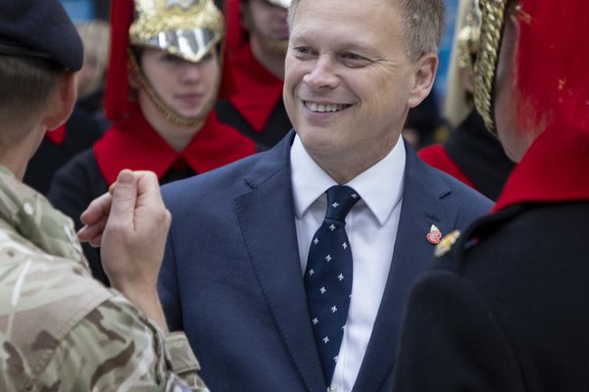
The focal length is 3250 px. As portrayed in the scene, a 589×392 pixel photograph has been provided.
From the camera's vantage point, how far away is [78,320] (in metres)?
3.77

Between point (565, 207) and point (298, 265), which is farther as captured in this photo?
point (298, 265)

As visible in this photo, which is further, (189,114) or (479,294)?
(189,114)

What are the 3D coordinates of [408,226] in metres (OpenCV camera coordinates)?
(0.20, 0.05, 5.73)

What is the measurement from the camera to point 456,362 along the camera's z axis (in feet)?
10.8

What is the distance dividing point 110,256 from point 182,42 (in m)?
5.51

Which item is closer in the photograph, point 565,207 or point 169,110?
point 565,207

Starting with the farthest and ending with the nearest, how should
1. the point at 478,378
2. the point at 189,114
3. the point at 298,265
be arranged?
the point at 189,114
the point at 298,265
the point at 478,378

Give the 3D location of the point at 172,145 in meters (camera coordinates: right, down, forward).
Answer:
(-0.36, -0.15, 9.66)

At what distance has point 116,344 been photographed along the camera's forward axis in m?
3.80

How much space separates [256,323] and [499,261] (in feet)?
6.81

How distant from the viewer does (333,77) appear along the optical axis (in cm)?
573

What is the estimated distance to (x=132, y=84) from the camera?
9.99 m

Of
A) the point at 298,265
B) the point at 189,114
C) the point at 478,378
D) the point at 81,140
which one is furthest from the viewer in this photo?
the point at 81,140

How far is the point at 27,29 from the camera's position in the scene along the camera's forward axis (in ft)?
13.2

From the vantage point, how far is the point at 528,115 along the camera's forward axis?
3.62m

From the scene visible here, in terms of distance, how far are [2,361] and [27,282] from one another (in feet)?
0.36

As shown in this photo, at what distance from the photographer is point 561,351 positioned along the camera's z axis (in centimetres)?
332

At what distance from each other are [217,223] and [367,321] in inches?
13.0

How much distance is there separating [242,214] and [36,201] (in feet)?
5.26

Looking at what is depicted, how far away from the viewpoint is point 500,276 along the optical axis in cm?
336

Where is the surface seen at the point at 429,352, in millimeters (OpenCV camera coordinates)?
(137, 160, 3315)

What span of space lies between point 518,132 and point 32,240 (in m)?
0.70
